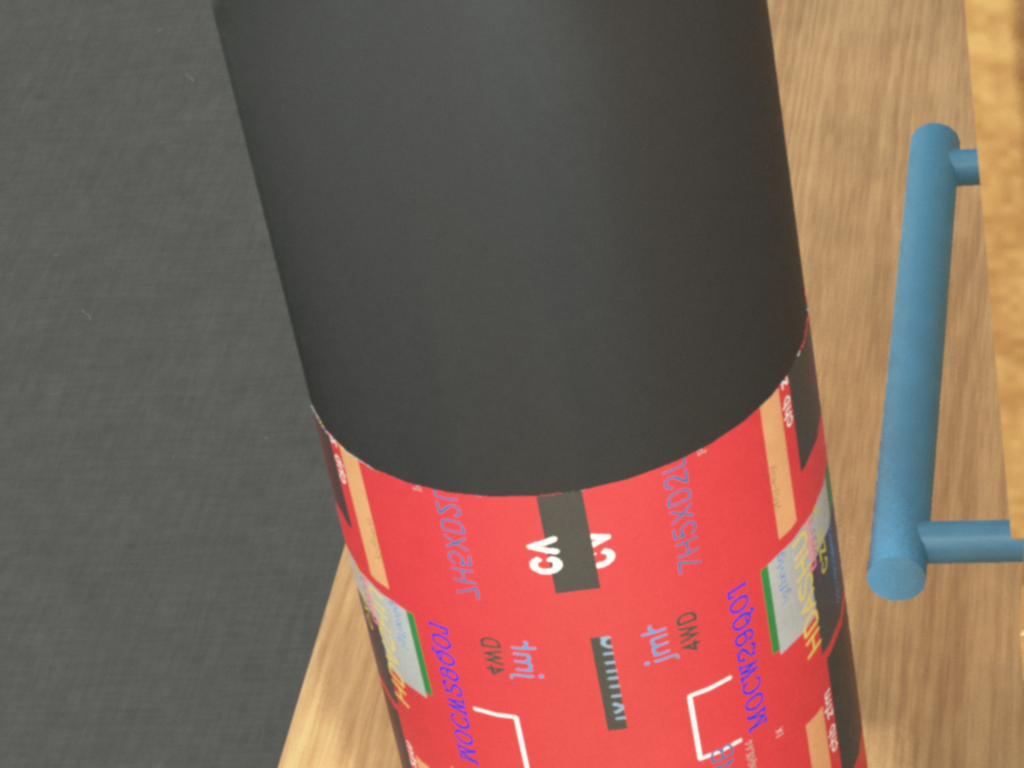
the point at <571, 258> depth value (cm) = 48.9
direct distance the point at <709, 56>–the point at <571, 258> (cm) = 3.7
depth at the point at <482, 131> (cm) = 47.4
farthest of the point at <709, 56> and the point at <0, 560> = point at <0, 560>
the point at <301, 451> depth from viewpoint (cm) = 218.6
